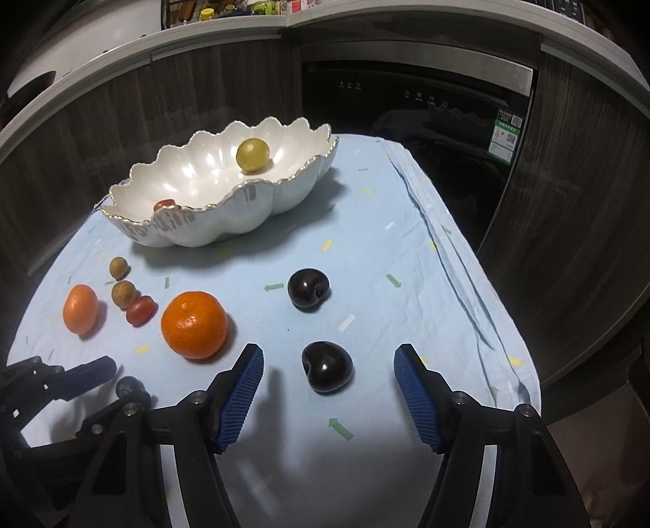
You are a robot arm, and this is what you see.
### Work out how far point (147, 133) is from the camera's viewpoint.
42 cm

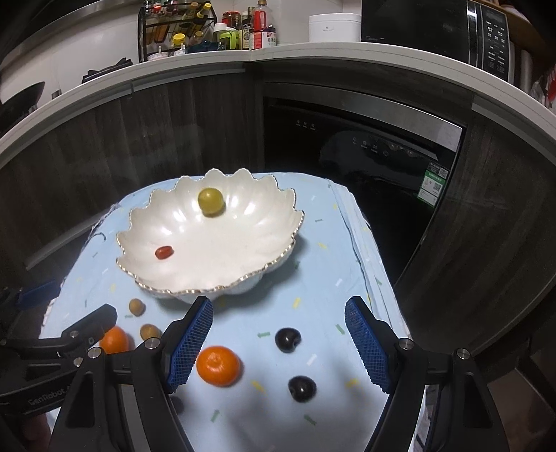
### Work out how far point (115, 148) is from the camera's viewpoint.
47 cm

